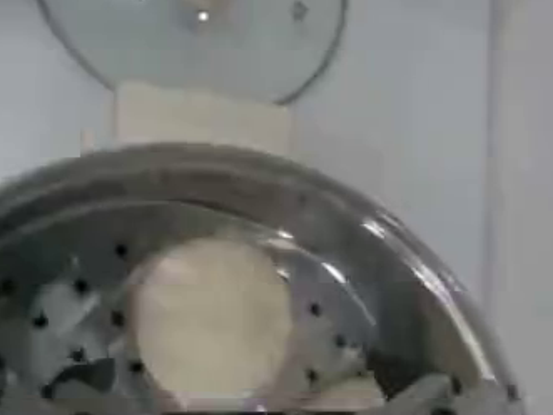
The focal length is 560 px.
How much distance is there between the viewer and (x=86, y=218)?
0.258m

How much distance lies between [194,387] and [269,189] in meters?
0.091

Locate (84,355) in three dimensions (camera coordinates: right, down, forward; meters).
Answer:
(-0.089, 0.068, 0.245)

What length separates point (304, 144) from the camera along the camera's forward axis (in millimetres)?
497

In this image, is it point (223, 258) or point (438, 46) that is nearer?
point (223, 258)

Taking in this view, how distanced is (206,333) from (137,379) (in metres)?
0.049

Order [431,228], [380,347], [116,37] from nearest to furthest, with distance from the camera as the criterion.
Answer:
[380,347]
[116,37]
[431,228]

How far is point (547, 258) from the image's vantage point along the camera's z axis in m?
0.505

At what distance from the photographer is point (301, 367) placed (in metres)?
0.289

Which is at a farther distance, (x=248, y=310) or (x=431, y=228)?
(x=431, y=228)

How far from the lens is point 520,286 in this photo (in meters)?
0.521

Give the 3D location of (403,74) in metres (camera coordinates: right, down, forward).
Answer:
(0.121, -0.127, 0.556)

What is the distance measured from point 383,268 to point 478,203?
33.3cm

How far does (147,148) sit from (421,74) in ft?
1.382

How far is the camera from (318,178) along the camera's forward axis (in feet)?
0.759

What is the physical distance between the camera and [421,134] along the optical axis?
0.551 m

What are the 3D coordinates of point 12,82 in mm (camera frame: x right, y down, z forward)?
(-201, -95, 406)

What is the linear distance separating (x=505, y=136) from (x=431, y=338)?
36.7 cm

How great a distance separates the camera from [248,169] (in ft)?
0.724

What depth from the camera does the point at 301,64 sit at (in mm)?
504

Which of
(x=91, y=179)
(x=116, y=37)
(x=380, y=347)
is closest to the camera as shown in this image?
(x=91, y=179)

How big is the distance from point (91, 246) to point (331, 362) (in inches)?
5.49

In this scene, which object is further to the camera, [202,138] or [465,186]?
[465,186]
